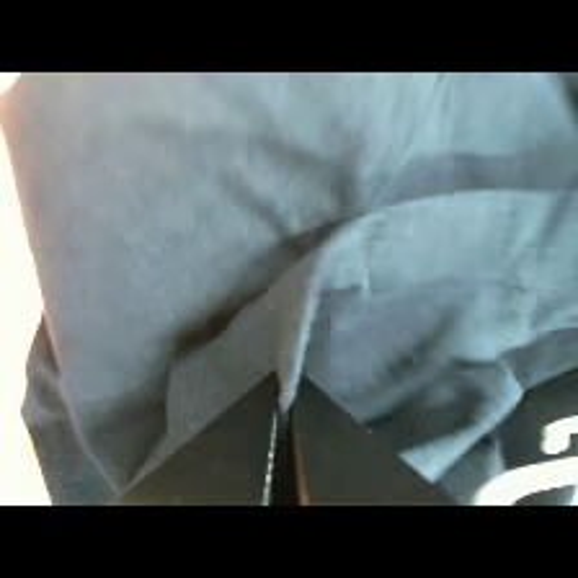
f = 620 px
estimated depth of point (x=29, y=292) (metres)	0.208
